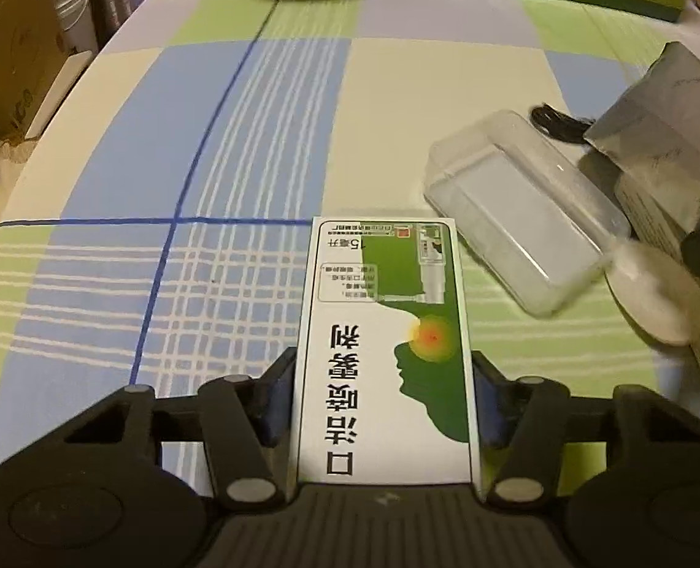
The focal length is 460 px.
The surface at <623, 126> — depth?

170 mm

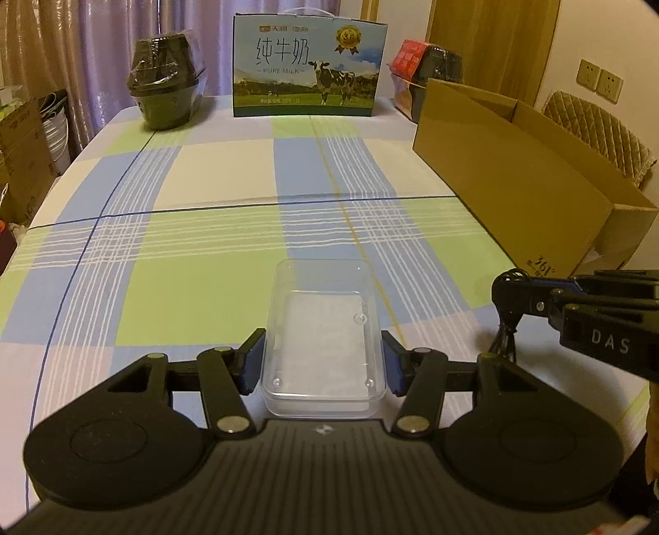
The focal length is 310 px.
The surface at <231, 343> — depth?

204 mm

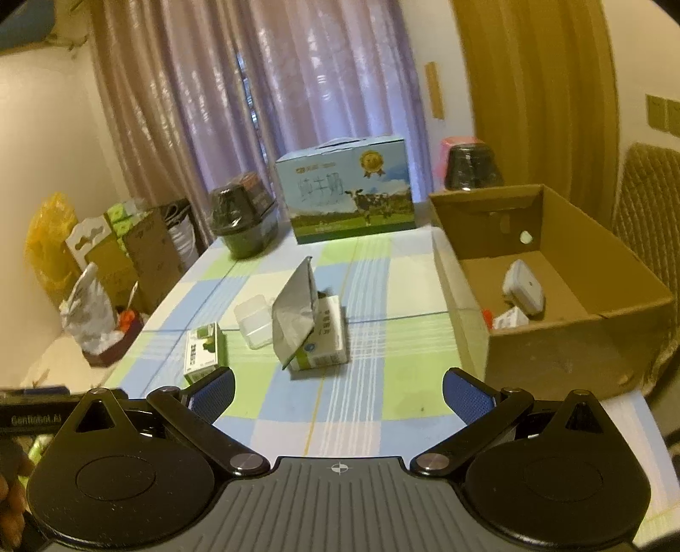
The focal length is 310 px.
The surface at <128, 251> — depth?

1079 mm

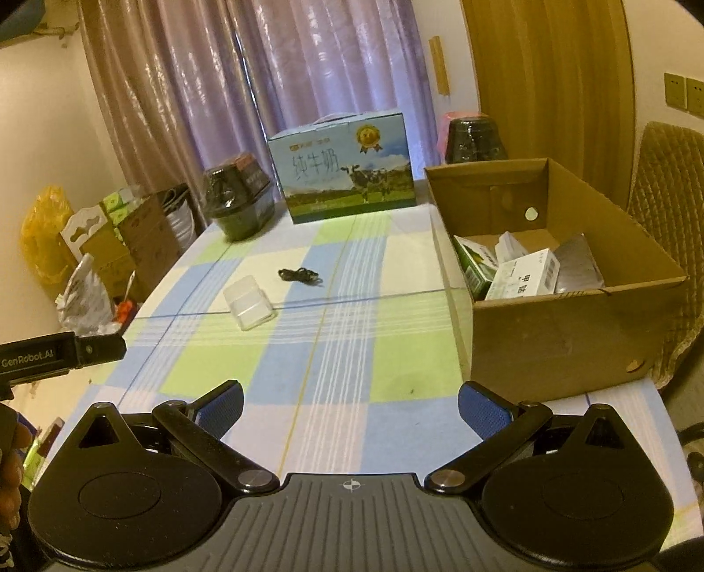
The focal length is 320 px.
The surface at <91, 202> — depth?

1461 mm

